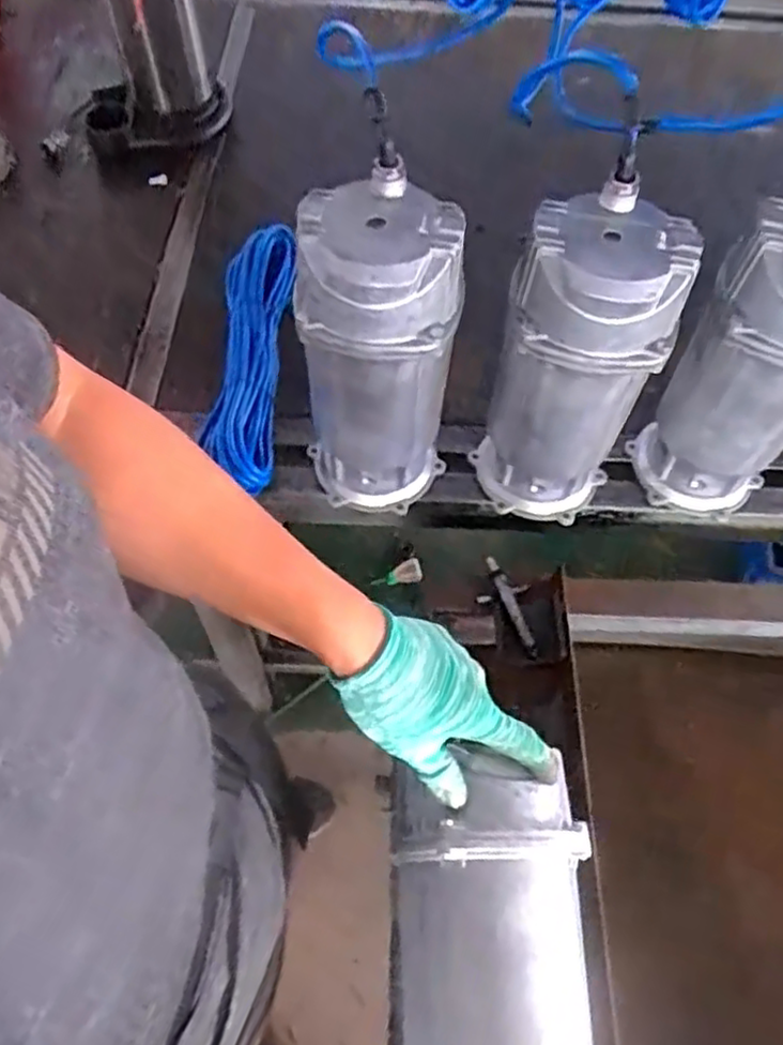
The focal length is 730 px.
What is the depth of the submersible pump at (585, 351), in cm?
65.6
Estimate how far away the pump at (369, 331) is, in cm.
65.1
